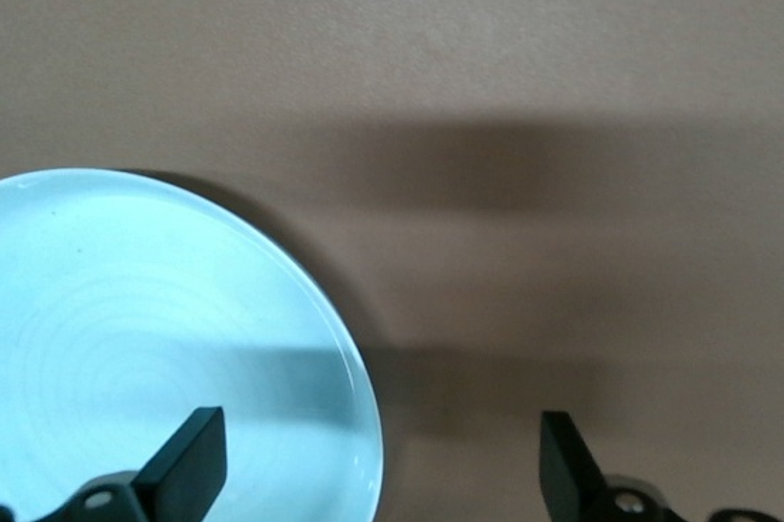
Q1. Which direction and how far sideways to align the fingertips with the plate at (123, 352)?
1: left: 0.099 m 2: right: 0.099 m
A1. 1: left: 0.099 m

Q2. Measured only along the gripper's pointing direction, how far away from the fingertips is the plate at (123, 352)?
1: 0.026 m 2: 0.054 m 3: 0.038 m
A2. 3: 0.038 m

